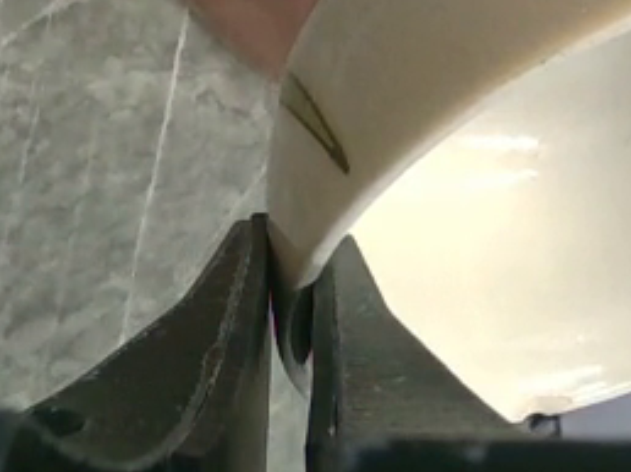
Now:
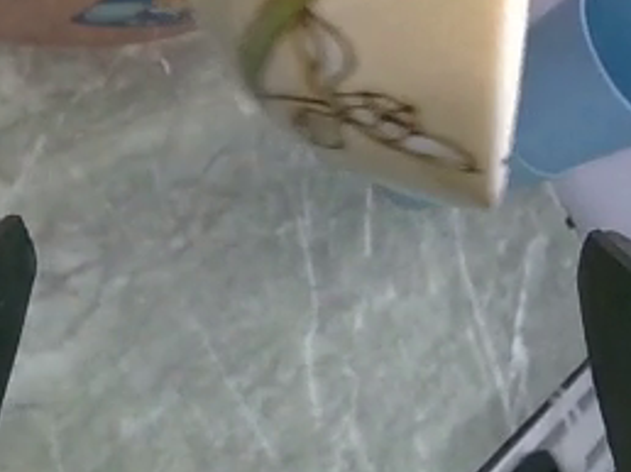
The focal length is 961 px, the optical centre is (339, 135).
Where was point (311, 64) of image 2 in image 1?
moved
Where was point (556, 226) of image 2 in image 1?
hidden
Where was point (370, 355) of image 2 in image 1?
hidden
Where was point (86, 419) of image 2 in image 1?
hidden
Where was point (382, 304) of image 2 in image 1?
hidden
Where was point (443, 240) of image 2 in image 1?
hidden
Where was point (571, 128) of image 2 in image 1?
hidden
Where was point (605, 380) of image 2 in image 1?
on the gripper
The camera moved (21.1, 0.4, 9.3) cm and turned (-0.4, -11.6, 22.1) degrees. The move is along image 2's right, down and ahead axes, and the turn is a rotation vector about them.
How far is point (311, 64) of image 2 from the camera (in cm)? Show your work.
Same point in image 1: it moved, so can't triangulate
Depth: about 16.6 cm
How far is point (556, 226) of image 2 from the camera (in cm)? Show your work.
Same point in image 1: hidden, so can't triangulate
Depth: about 67.7 cm
